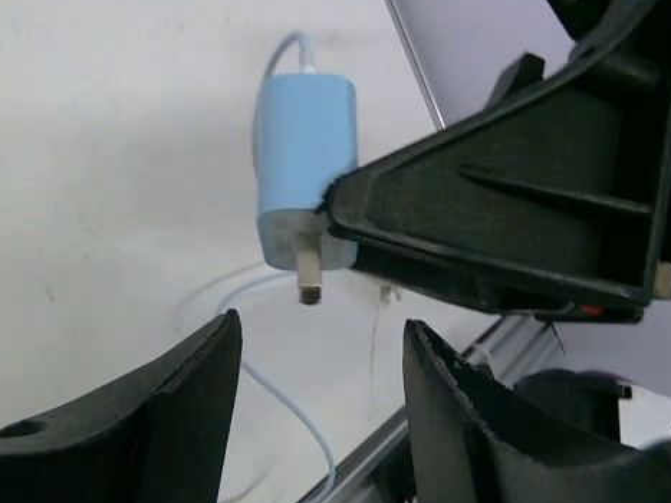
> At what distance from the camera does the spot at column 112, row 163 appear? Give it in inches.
13.4 in.
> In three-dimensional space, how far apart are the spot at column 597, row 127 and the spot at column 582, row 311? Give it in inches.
2.1 in.
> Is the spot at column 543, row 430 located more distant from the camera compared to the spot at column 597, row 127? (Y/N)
N.
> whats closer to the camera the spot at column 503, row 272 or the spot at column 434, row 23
The spot at column 503, row 272.
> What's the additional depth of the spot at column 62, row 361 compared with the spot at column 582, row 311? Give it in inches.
5.0 in.
